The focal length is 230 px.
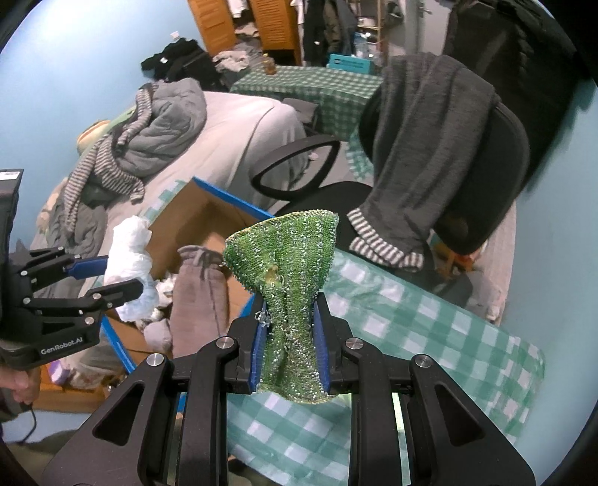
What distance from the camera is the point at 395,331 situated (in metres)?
0.302

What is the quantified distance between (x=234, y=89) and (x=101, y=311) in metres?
1.942

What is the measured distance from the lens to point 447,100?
324 millimetres

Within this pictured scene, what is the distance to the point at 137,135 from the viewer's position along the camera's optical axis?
87.9 cm

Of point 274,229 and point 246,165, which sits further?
point 246,165

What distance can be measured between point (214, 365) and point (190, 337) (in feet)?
1.009

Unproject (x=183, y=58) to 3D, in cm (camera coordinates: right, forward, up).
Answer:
(-87.1, 129.3, 151.5)

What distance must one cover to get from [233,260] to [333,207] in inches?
23.64

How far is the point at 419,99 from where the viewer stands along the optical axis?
0.370 metres

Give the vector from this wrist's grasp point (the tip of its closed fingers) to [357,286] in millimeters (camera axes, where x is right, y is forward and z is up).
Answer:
(105, 214, -33)

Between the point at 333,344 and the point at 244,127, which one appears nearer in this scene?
the point at 333,344

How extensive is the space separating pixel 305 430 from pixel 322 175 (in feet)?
2.261

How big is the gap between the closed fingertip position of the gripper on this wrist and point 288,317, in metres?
0.024

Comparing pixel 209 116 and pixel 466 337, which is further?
pixel 209 116

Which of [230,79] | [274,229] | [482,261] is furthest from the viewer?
[230,79]

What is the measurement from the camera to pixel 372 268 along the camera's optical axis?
0.353m

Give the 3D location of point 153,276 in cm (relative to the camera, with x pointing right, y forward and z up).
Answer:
(-25.8, 37.9, -6.4)

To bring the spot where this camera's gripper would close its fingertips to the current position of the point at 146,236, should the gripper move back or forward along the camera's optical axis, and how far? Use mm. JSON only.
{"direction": "forward", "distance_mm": 50}

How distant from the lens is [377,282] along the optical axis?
341 mm

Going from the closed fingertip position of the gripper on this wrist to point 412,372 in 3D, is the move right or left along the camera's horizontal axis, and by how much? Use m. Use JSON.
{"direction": "right", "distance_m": 0.040}

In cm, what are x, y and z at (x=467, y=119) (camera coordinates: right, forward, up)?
(35.0, 30.4, 24.2)

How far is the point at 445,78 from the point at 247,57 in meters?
1.889

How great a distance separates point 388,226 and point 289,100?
124.0cm

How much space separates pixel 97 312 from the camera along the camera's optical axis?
11.4 centimetres

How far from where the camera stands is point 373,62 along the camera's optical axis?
1.364m

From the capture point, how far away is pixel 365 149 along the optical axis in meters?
0.604

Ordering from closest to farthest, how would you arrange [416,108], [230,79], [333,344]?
[333,344] < [416,108] < [230,79]
